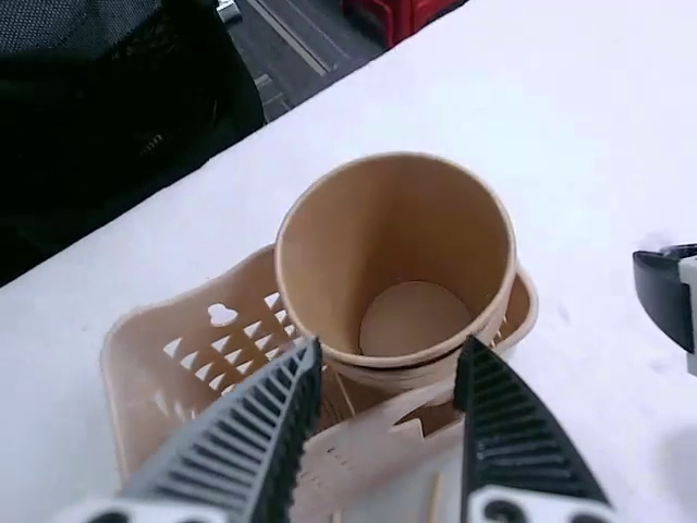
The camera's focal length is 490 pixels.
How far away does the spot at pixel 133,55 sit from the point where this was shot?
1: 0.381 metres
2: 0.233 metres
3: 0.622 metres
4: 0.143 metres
3

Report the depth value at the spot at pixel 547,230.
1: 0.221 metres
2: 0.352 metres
2

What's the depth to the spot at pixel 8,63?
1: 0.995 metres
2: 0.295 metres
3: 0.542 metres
3

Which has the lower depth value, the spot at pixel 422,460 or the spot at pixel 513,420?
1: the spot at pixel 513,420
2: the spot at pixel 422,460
1

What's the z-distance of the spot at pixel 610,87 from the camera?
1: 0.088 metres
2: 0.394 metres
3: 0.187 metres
2

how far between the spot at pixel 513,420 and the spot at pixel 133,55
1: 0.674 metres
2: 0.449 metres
1

